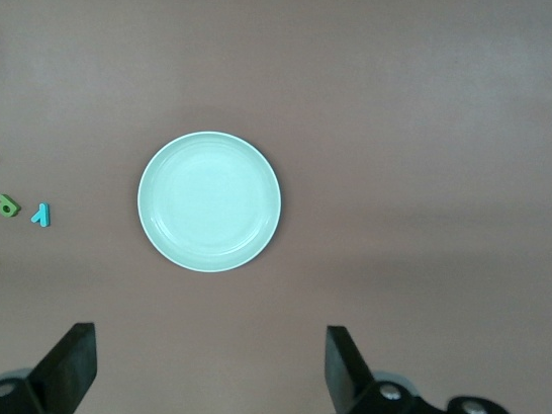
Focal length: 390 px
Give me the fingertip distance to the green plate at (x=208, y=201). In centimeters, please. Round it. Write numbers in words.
Forty centimetres

